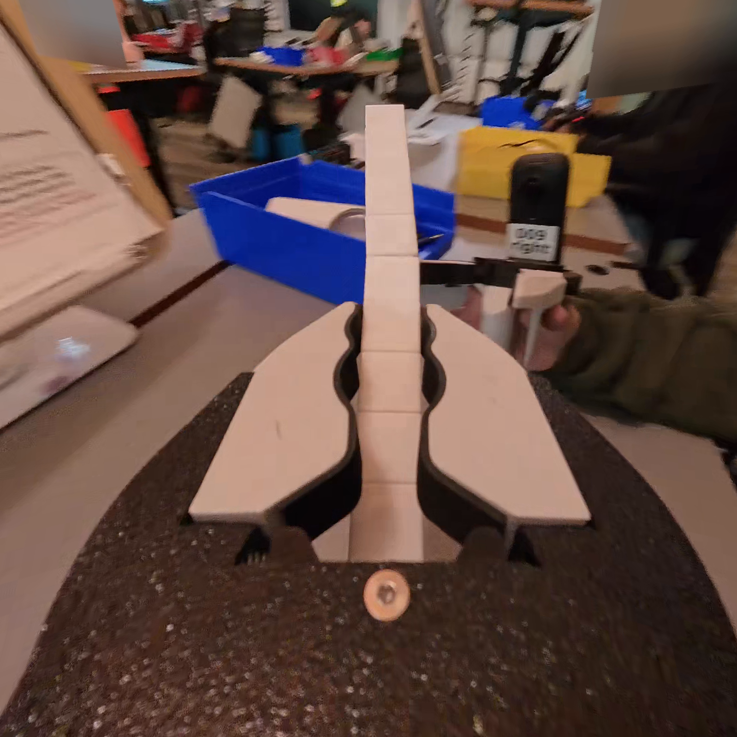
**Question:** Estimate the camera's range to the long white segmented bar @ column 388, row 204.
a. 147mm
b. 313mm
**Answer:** a

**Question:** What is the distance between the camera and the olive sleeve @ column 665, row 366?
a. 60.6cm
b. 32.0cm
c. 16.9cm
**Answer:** b

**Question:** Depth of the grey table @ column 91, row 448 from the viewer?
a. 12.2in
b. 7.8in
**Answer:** a

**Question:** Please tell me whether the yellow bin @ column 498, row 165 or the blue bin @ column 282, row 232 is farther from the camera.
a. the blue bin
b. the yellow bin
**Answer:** b

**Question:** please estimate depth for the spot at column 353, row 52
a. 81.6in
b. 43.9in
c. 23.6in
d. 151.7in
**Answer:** d

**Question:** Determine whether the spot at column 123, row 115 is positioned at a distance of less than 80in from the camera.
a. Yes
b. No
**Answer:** b

